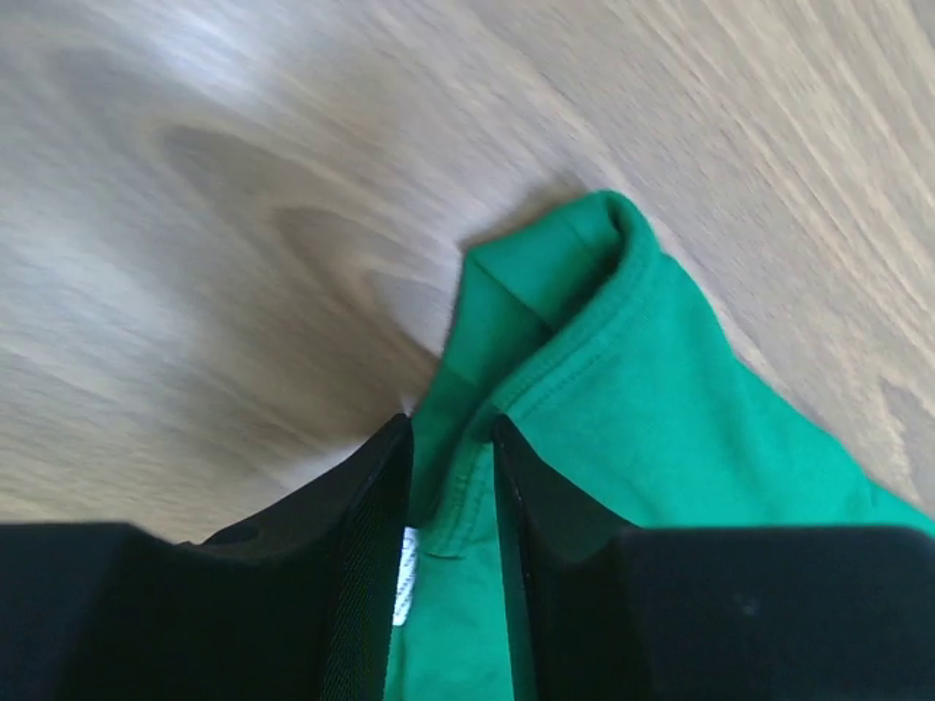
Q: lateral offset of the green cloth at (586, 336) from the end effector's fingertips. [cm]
right 3.4 centimetres

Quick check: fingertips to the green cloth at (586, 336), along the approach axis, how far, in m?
about 0.012 metres

